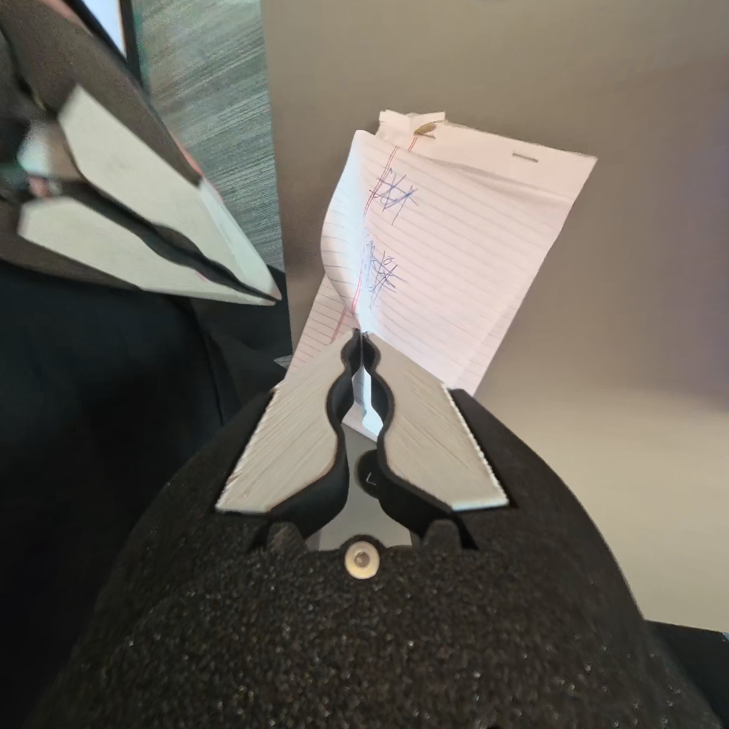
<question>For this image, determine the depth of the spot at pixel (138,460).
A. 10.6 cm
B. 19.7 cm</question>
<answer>B</answer>
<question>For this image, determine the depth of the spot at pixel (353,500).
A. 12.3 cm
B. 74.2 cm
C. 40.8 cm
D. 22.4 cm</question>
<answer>D</answer>
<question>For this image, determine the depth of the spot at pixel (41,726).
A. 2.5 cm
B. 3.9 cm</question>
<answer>B</answer>
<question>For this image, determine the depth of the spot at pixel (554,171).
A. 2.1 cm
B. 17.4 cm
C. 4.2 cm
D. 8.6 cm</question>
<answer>B</answer>
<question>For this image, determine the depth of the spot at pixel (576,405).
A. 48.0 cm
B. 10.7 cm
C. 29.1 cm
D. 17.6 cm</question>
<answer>D</answer>
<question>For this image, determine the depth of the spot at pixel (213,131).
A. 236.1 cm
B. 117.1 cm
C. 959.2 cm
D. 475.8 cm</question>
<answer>B</answer>
